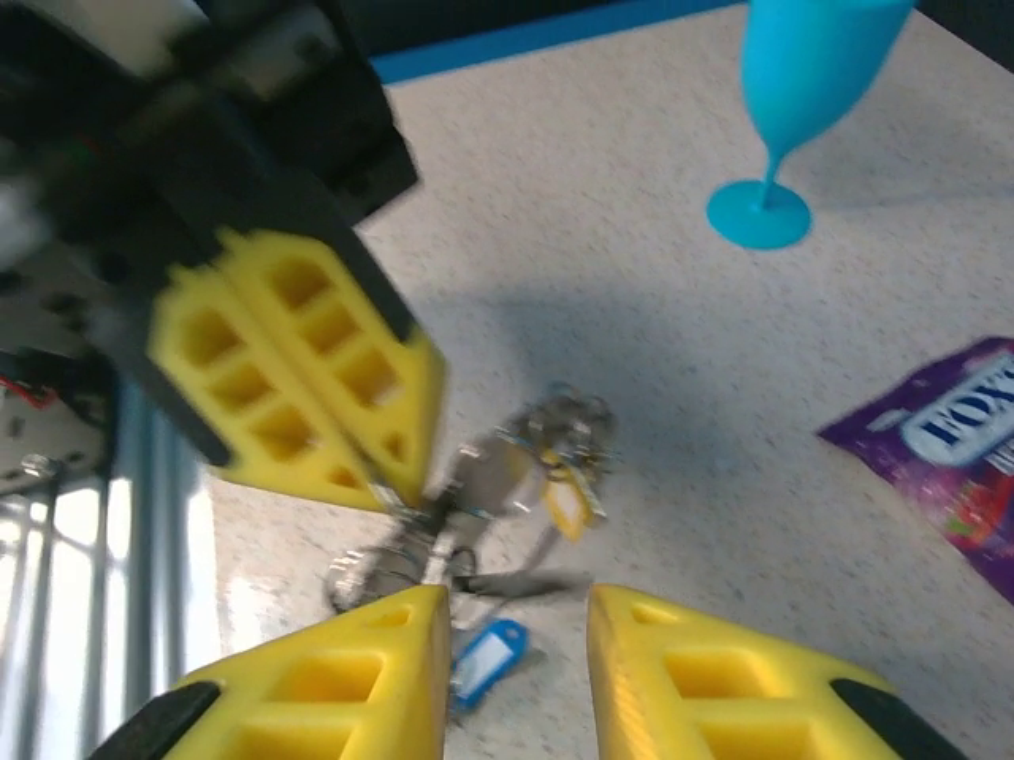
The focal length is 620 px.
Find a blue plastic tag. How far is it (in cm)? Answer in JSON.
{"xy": [485, 653], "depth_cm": 29.4}
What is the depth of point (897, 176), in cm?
47.1
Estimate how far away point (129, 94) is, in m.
0.11
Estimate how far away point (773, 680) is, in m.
0.06
